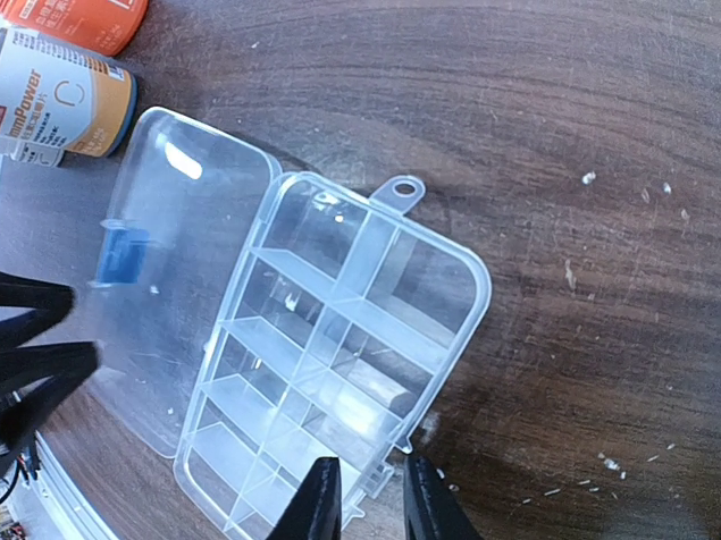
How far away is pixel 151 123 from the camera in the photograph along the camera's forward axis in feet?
0.54

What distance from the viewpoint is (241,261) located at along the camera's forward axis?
12.8 centimetres

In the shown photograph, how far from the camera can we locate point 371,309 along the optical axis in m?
0.11

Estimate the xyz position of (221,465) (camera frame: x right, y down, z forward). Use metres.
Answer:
(-0.052, 0.073, 0.125)

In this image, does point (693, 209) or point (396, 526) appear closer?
point (693, 209)

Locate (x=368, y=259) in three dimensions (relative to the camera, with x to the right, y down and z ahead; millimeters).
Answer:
(2, -3, 106)

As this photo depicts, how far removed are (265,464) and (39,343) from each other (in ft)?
0.81

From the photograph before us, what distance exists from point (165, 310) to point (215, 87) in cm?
9.8

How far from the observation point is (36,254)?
0.814ft

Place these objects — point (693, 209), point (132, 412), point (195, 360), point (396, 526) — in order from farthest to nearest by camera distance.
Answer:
point (132, 412) > point (195, 360) > point (396, 526) > point (693, 209)

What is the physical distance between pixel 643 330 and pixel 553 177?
45mm

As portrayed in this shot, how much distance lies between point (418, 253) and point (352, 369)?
0.04m

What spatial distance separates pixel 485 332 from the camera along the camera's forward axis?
0.10 meters

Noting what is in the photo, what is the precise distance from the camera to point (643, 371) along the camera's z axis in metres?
0.08

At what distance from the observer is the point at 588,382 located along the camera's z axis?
8.3 centimetres

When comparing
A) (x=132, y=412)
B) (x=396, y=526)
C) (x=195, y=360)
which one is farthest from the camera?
(x=132, y=412)

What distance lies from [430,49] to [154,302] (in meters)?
0.15

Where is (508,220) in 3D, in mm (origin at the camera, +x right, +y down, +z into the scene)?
(38, -13, 93)

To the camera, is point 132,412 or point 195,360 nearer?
point 195,360

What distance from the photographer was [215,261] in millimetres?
138

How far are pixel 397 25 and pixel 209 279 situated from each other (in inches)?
4.44

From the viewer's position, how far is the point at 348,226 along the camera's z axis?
0.11 m

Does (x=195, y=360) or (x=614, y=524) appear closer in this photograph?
(x=614, y=524)
